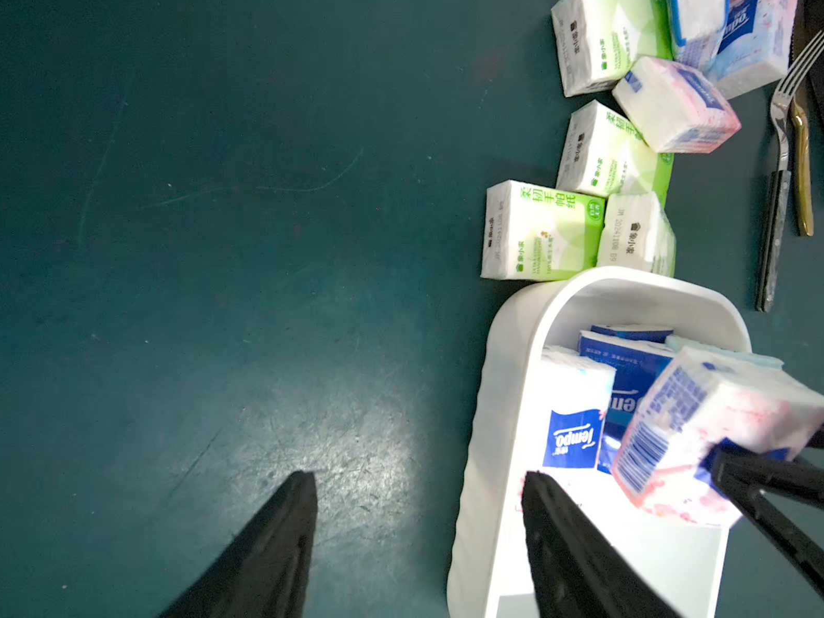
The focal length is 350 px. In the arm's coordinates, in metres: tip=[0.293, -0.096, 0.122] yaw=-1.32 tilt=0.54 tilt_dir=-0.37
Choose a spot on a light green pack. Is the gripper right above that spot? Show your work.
Light green pack: pixel (542, 223)
Going straight down, the gripper lands at: (359, 385)
Offset right in the picture: about 0.103 m
Offset up in the picture: about 0.086 m
Picture right, in the arm's axes = (cos(yaw), sin(yaw)) = (cos(-1.32), sin(-1.32)) = (0.248, -0.969)
Picture up, in the arm's axes = (-sin(yaw), cos(yaw)) = (0.969, 0.248)
Move = offset right * picture right + offset up * picture up = 0.103 * (0.248, -0.969) + 0.086 * (0.969, 0.248) = (0.109, -0.078) m
Goal = tip + move = (0.293, -0.096) + (0.109, -0.078) = (0.402, -0.174) m
Distance to move = sqrt(0.109^2 + (-0.078)^2) = 0.134 m
Lined up (within 0.02 m)? 0.134 >= 0.02, so no
